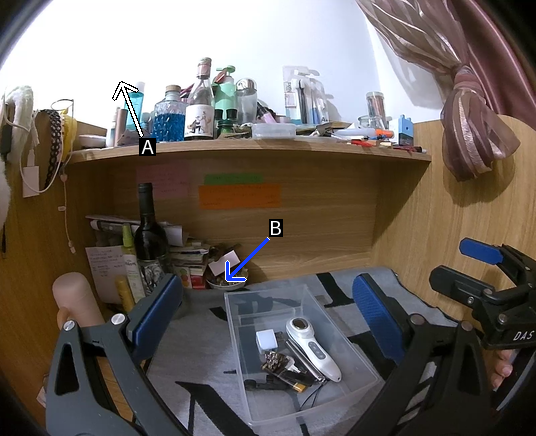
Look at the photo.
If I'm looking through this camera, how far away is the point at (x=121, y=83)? 38.8cm.
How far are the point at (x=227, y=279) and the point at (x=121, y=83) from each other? 63.6cm.
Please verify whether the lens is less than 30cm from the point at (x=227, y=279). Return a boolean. False
